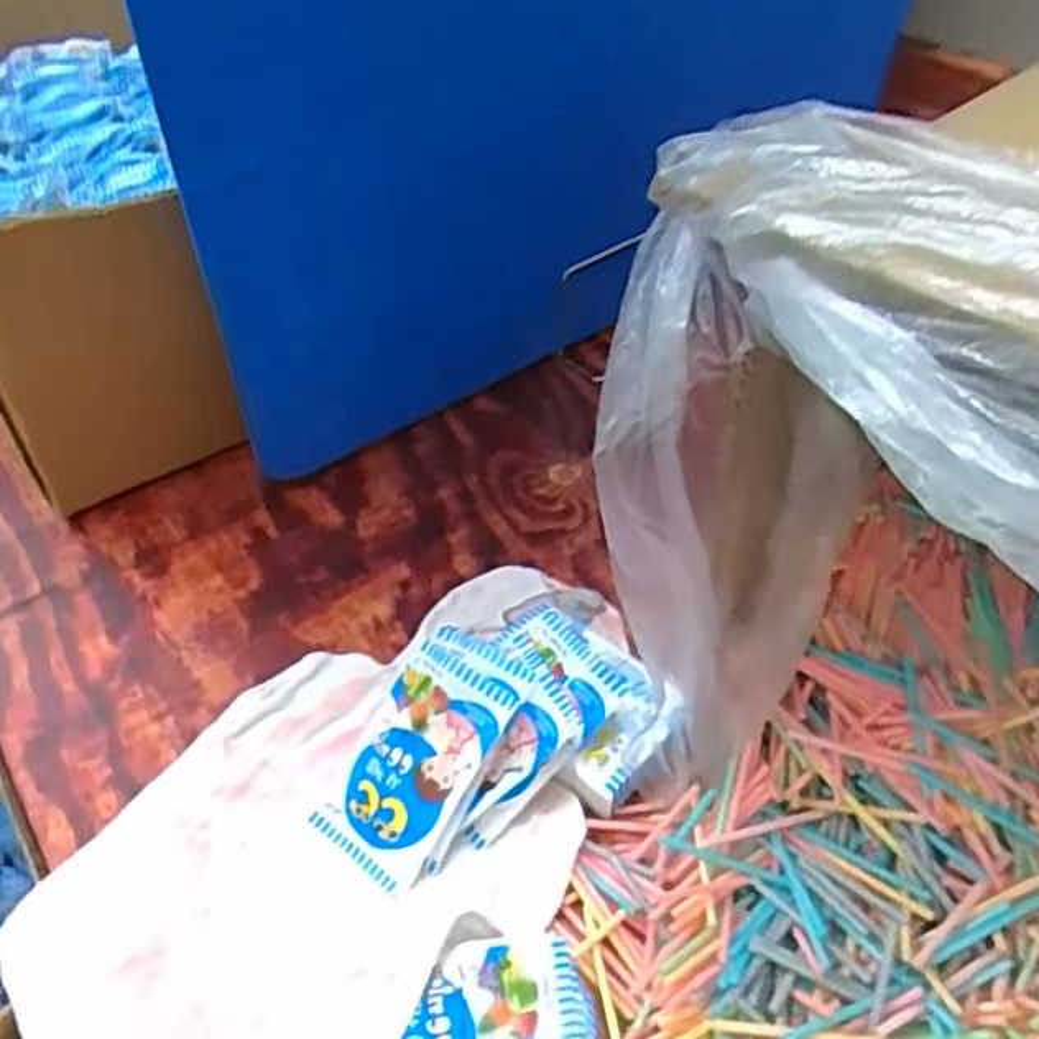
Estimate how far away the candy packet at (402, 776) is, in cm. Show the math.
Endpoints: (493, 645), (357, 868)
Physical size ≈ 12.5 cm
Size in pixels = sqrt((493 - 357)^2 + (868 - 645)^2) = 261 px
Focal length ≈ 920 px
Distance from the camera = focal length * physical size / size in pixels = 920 * 12.5 / 261 = 44.1 cm
